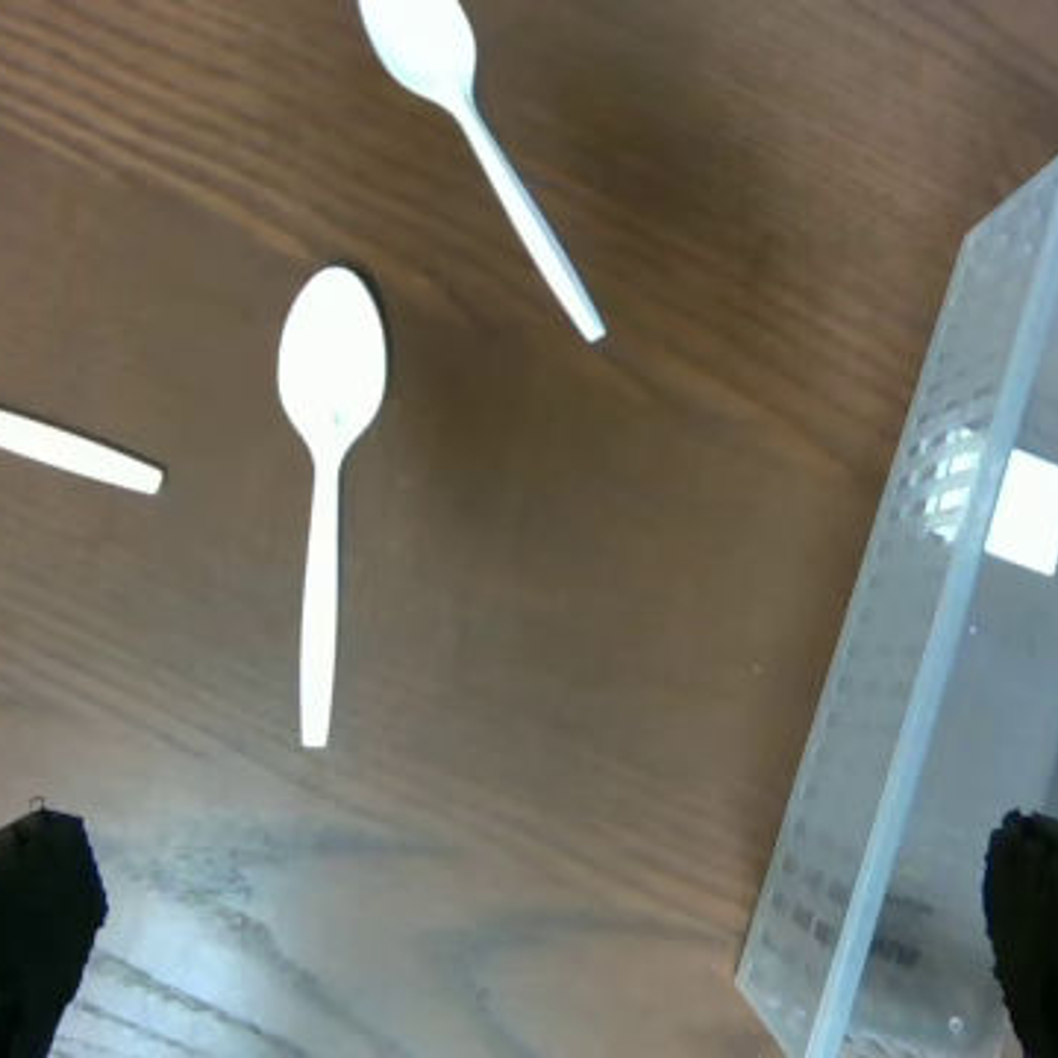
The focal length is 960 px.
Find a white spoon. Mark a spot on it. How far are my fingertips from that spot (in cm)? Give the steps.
Where the fingertips would meet: at (521, 868), depth: about 9.5 cm
White spoon: at (330, 336), depth: about 34.5 cm
Forward = object depth - fingertip depth = 34.5 - 9.5 = 25.0 cm
Right of the fingertips: about -7.1 cm
Down from the fingertips: about -10.4 cm
Straight-line distance = sqrt(forward^2 + right^2 + down^2) = sqrt(25.0^2 + (-7.1)^2 + (-10.4)^2) = 28.0 cm
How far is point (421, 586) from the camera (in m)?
0.35
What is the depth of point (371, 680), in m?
0.34
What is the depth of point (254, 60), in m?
0.36
